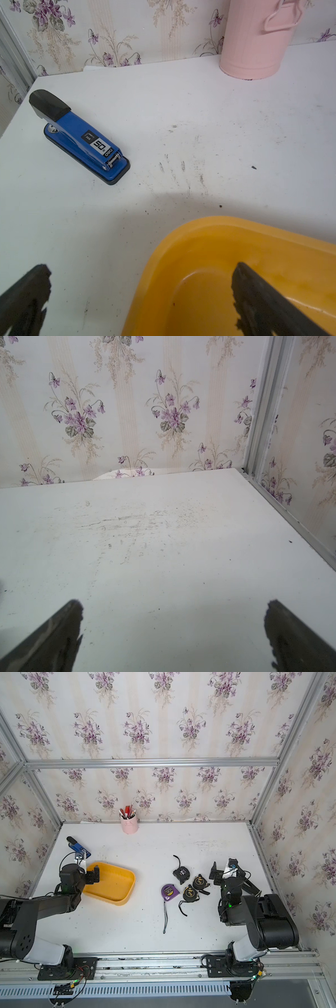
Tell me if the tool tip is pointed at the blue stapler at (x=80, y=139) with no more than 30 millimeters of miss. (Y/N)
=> N.
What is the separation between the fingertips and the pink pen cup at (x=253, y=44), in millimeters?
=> Approx. 299 millimeters.
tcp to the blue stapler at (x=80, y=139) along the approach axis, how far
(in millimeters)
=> Approx. 133 millimeters.
